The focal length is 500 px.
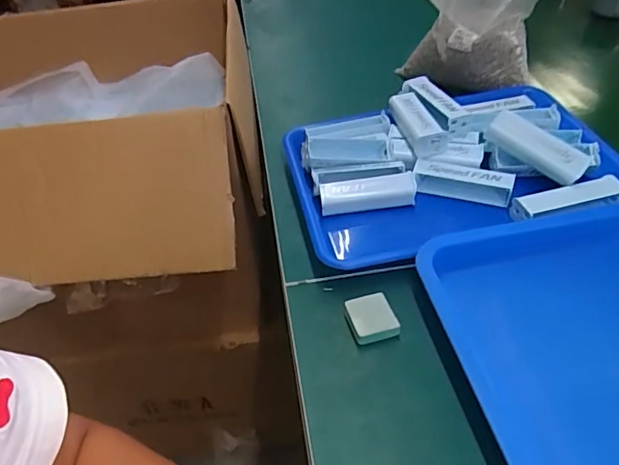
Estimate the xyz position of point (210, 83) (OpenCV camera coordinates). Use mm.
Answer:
(-161, -238, 812)

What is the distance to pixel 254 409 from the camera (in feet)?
3.174

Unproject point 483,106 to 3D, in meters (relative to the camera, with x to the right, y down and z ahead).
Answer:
(0.213, -0.154, 0.651)

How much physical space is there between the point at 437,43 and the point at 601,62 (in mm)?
481

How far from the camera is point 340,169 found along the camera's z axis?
577 mm

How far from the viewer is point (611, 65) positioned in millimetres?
1002

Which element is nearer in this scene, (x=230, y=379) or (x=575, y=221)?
(x=575, y=221)

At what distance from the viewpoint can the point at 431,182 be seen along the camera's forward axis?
57.0cm

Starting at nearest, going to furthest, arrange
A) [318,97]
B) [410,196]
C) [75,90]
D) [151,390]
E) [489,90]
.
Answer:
[410,196], [489,90], [75,90], [151,390], [318,97]

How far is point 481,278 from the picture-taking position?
19.17 inches

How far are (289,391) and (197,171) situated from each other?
53.0 cm

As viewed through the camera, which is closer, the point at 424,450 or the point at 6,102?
the point at 424,450

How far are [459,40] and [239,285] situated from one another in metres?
0.472

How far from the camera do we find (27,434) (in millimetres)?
276

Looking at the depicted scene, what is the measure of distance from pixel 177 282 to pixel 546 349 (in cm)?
38.1

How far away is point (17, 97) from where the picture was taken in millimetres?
846

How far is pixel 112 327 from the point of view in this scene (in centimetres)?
79.9

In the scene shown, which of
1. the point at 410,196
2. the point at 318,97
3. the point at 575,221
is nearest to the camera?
the point at 575,221

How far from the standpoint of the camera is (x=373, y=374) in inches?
16.30

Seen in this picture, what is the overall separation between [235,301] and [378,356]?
17.16 inches

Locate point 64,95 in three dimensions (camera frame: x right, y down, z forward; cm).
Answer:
(-40.5, -22.7, 81.4)

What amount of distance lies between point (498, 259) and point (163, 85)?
0.554 metres

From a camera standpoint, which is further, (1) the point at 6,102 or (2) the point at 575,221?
(1) the point at 6,102
